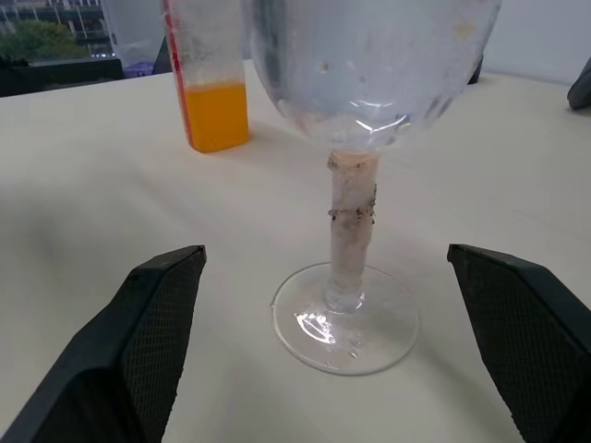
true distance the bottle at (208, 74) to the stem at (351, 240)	24 centimeters.
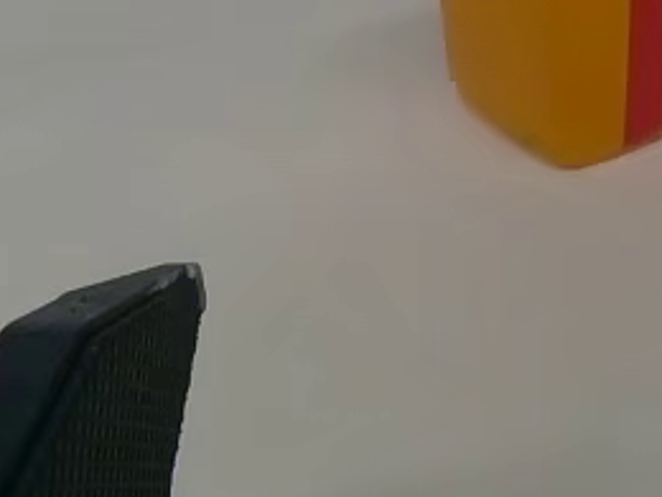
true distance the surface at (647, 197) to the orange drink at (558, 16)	4 centimeters.
